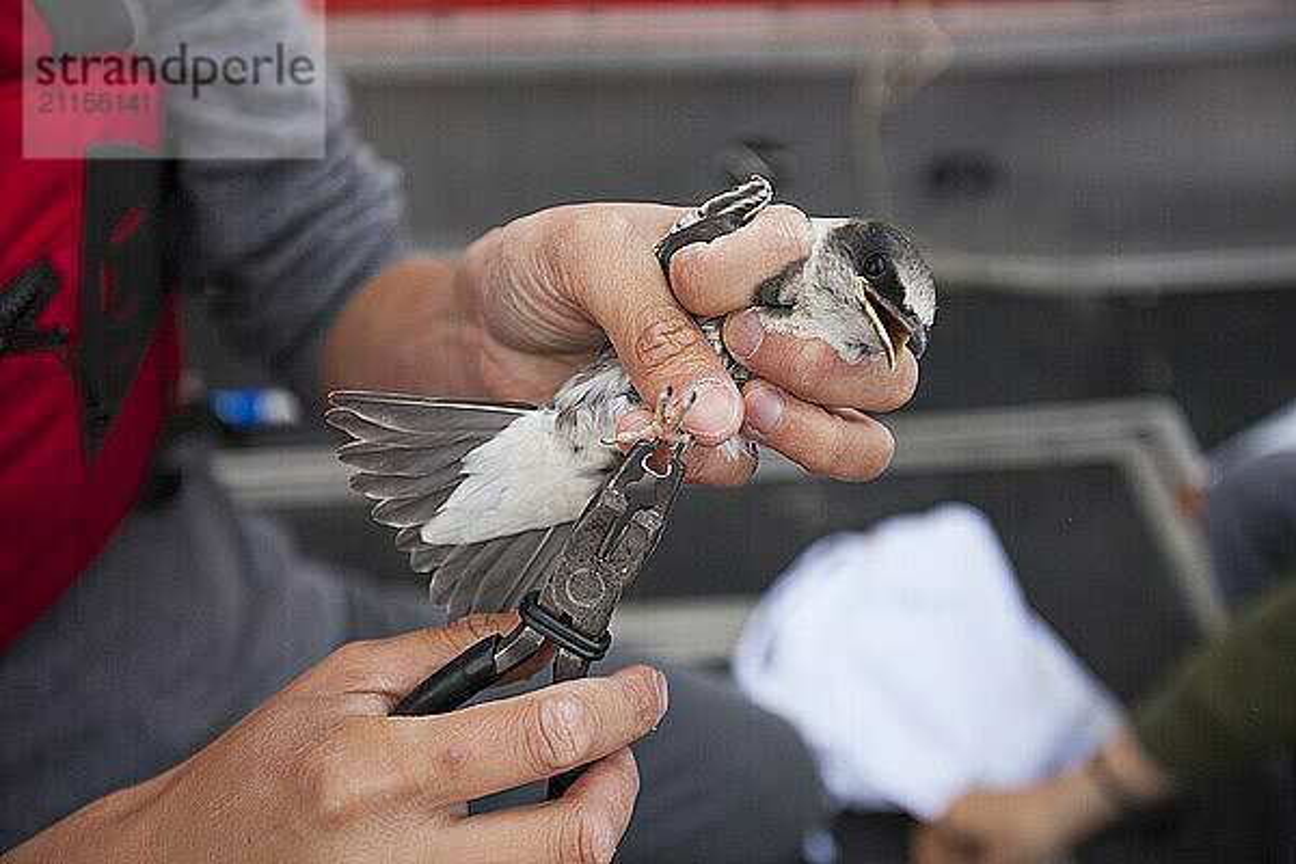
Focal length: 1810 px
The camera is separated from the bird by 49.7 centimetres.
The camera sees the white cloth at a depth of 91.0 centimetres.
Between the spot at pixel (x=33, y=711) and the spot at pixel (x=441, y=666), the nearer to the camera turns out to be the spot at pixel (x=441, y=666).
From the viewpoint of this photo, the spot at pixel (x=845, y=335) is 46.7 centimetres away.
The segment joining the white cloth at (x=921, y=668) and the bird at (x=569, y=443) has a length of 45.8 centimetres.
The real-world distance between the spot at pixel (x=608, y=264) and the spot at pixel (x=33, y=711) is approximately 24.2 centimetres.
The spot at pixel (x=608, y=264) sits 47.8 centimetres from the camera.
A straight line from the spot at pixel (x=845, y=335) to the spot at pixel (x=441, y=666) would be 13.4 centimetres long.
